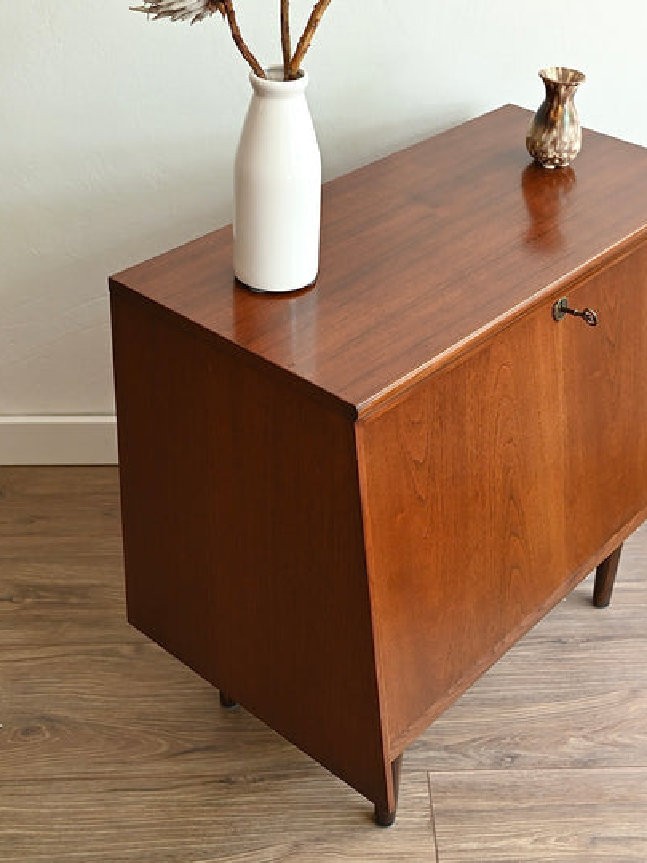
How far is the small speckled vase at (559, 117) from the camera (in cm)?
173.2
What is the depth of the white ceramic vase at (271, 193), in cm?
140.1
